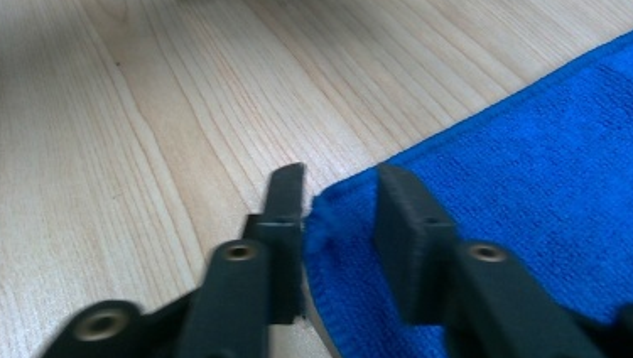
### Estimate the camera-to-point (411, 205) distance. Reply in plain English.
Point (411, 205) sits 80 mm from the camera.

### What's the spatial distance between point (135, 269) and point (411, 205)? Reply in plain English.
A string stretched from point (135, 269) to point (411, 205) would measure 89 mm.

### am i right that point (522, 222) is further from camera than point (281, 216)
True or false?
True

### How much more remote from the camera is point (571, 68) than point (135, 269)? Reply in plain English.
Point (571, 68) is more remote from the camera than point (135, 269) by 40 mm.

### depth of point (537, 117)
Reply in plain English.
From the viewpoint of this photo, point (537, 117) is 144 mm away.

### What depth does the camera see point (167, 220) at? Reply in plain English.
Point (167, 220) is at a depth of 123 mm.

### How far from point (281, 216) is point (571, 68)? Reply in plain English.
From point (571, 68) to point (281, 216) it is 150 mm.

